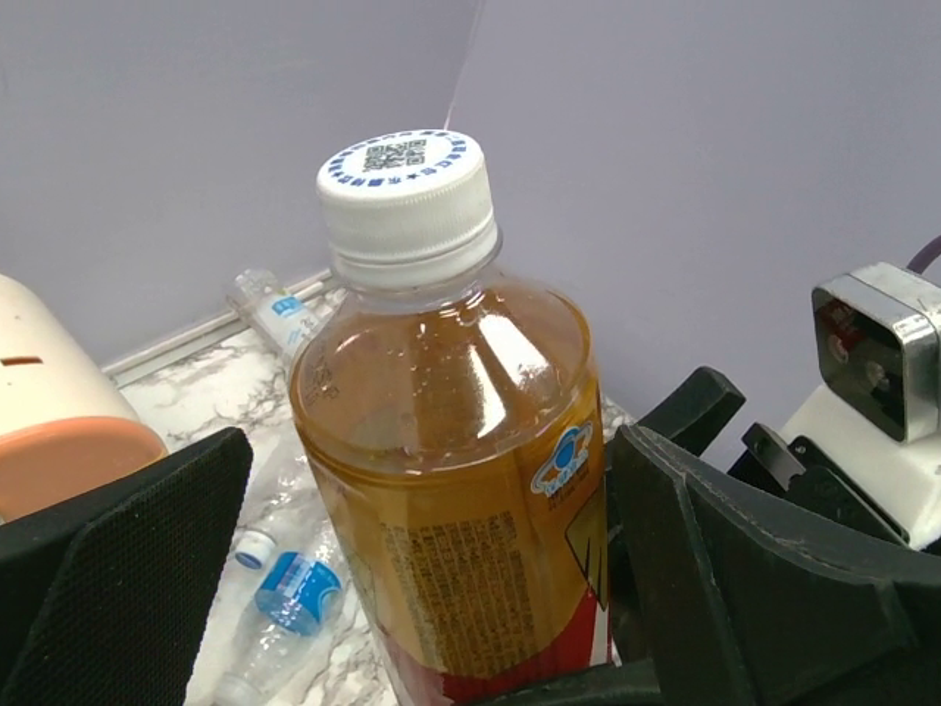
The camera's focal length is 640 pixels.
distance, fingertips to the white bottle cap located at 405,183: 6.6cm
